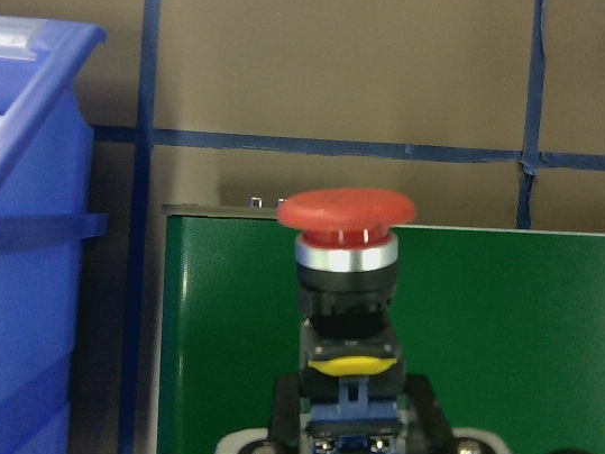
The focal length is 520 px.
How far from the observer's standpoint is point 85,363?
1.075 ft

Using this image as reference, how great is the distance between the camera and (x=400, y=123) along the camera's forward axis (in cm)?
32.8

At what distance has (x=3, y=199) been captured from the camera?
210 millimetres

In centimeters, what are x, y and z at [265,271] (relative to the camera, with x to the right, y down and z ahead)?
(-1.8, 2.2, 26.0)

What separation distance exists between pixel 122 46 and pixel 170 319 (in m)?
0.175

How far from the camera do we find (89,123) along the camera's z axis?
1.057 ft

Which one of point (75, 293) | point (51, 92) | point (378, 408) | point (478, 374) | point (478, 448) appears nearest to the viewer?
point (478, 448)

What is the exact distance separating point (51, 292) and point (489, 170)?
0.876 feet

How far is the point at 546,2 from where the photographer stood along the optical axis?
1.073 ft

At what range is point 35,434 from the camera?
0.903 ft

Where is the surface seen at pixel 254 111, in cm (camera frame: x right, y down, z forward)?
(-3.0, -7.2, 32.5)

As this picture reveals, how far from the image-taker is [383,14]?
0.325 meters

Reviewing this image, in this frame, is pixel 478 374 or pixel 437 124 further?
pixel 437 124

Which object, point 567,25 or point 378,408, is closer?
point 378,408

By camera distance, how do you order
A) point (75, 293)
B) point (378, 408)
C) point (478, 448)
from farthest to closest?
point (75, 293) → point (378, 408) → point (478, 448)

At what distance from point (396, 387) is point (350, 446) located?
0.022 metres

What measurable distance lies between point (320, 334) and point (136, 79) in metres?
0.237

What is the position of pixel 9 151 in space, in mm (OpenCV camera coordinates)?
(-114, -30, 204)

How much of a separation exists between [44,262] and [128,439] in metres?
0.137

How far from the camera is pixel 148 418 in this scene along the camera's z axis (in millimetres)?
330

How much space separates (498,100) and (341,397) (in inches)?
9.84

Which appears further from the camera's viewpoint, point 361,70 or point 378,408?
point 361,70

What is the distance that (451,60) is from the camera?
1.073 feet
